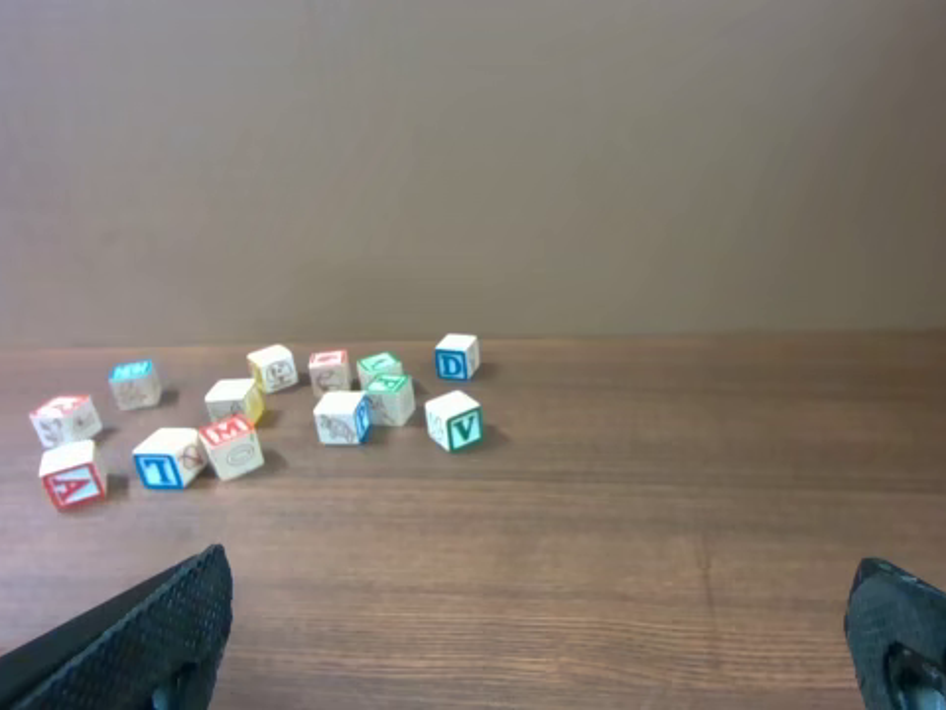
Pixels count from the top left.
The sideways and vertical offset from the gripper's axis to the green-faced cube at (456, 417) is 0.061m left and 0.158m down.
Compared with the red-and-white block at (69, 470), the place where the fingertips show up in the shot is lower.
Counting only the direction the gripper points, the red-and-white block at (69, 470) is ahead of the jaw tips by 0.270m.
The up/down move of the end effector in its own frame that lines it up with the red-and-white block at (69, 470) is 0.170m down.
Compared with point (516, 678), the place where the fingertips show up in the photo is higher.
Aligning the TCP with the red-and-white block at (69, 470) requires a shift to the left.
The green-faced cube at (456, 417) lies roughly 0.363m from the fingertips.
